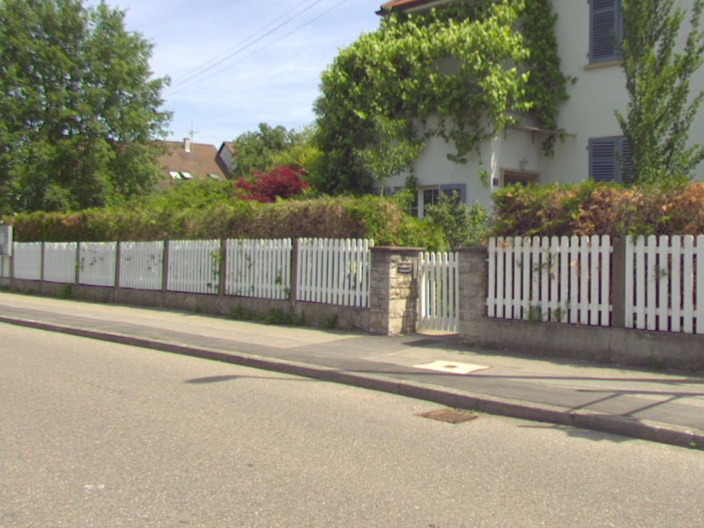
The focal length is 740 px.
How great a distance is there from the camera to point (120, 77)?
40.3 m

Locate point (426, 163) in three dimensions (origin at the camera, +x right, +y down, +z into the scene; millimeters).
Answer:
(1615, -2103, 15695)

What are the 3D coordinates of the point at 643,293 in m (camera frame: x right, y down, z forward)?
(3.17, 0.32, 7.72)

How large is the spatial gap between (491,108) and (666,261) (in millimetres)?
6881

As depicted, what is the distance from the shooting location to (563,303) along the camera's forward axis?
8.46 metres

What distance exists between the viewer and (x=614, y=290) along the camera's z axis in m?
8.03

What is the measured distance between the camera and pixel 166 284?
15784mm

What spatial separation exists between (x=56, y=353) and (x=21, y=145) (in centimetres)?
2990

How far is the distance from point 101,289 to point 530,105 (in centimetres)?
1072

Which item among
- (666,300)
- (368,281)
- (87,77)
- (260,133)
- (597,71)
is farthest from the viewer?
(260,133)

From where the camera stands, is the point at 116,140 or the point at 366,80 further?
the point at 116,140

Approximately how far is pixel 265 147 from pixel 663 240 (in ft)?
198

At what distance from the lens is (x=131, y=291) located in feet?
55.5

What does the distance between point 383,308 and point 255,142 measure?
58.1 metres

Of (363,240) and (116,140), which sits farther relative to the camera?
(116,140)

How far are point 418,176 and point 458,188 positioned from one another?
3.72ft

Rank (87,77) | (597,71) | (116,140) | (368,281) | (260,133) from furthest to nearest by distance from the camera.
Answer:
(260,133) → (116,140) → (87,77) → (597,71) → (368,281)

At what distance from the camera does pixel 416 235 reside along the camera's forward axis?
12.2 m

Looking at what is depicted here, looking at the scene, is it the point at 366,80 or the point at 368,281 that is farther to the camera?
the point at 366,80

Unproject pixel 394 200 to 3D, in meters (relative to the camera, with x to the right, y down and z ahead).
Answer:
(0.79, -1.13, 13.47)

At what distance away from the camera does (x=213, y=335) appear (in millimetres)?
12173

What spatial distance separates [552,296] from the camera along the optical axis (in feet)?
28.5

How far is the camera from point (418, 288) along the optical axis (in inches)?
431
